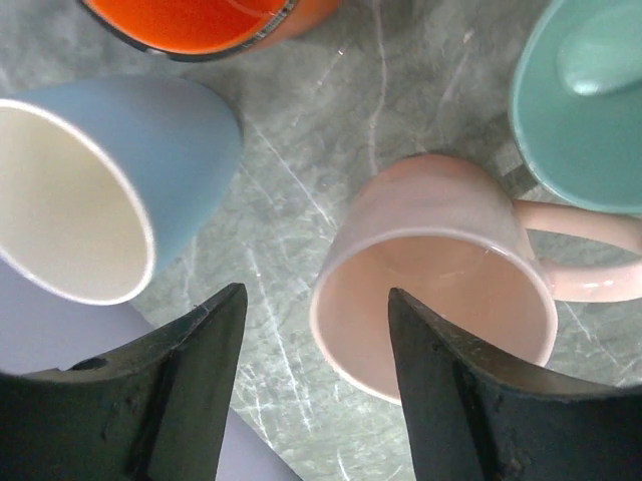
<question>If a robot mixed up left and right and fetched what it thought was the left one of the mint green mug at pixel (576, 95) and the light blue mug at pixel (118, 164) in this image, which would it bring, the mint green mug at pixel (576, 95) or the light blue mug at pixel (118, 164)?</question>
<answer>The mint green mug.</answer>
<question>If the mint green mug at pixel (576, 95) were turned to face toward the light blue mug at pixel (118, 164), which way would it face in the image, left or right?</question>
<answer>Left.</answer>
